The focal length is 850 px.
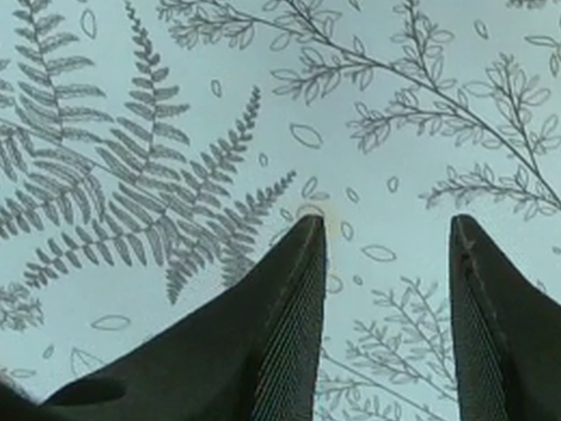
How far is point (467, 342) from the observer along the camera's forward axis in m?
0.111

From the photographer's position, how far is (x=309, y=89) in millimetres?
247

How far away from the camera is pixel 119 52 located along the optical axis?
0.248 m

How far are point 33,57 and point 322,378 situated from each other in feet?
0.451

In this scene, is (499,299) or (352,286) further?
(352,286)

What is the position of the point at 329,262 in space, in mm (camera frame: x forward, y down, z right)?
(272, 16, 16)

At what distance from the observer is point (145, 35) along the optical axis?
0.804 ft

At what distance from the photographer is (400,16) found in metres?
0.234

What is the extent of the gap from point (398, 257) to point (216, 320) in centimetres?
17.4

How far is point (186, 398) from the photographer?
2.97 inches

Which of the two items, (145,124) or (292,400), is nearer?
(292,400)

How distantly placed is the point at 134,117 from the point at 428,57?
0.289ft

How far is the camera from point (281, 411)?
0.316 feet

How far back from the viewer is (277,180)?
0.855 feet

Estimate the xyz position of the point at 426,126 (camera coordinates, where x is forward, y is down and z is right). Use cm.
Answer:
(24.8, -2.5, 4.3)

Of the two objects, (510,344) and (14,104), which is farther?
(14,104)

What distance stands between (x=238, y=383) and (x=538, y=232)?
0.198 metres

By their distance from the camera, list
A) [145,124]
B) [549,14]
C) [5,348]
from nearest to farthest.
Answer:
[549,14] → [145,124] → [5,348]

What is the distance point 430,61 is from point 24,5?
0.116 m

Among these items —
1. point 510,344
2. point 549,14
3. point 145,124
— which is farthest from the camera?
point 145,124

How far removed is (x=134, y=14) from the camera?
0.243m

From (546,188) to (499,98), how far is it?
3.3 centimetres

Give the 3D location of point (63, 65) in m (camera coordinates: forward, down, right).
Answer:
(0.252, -0.042, -0.062)
